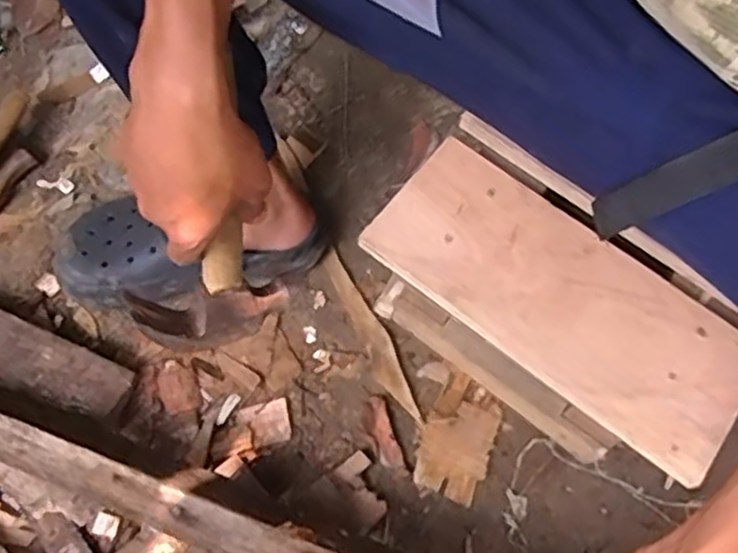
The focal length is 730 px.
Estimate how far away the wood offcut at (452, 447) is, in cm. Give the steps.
Edge pixels: (473, 382), (429, 492)
Physical span ≈ 11.8 cm
Apparent span = √((473 − 429)² + (492 − 382)²) = 118 px
Distance = focal length × physical span ÷ apparent span = 730 × 11.8 ÷ 118 = 73.0 cm
